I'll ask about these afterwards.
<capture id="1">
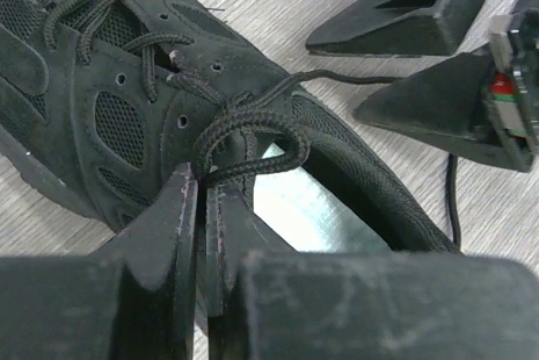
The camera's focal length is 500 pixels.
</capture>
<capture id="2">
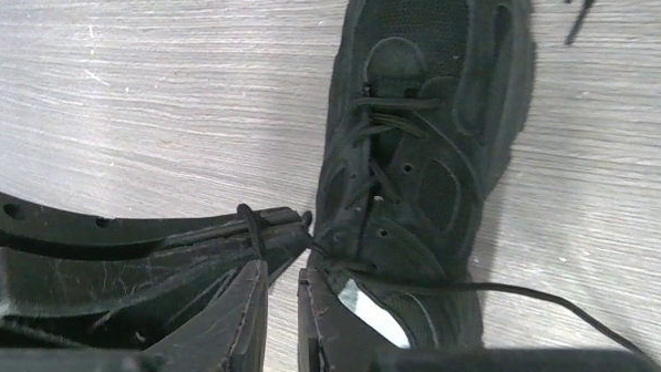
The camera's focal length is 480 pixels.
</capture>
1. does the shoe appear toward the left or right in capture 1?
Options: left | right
left
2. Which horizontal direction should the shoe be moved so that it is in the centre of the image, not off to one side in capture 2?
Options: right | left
left
